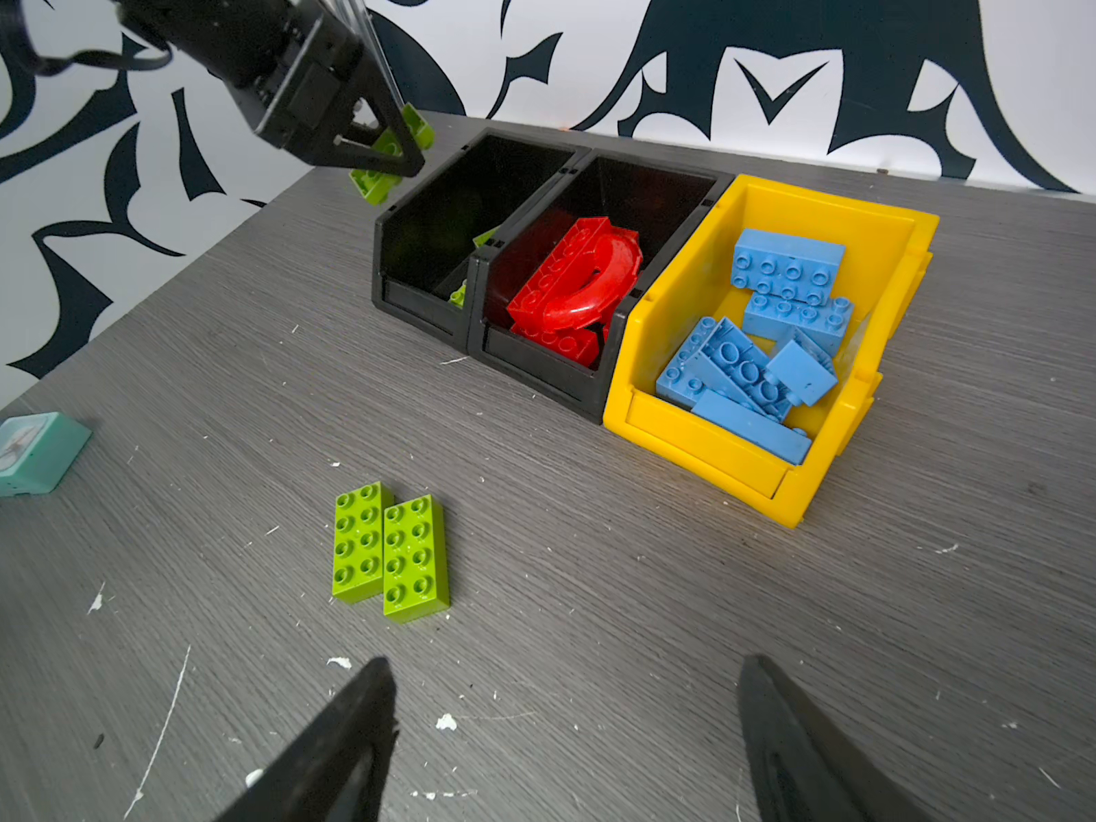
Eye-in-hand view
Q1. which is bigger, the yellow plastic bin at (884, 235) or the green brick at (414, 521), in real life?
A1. yellow plastic bin

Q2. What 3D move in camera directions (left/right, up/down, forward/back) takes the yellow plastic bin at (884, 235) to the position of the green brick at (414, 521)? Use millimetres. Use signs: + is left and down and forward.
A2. (284, 162, 14)

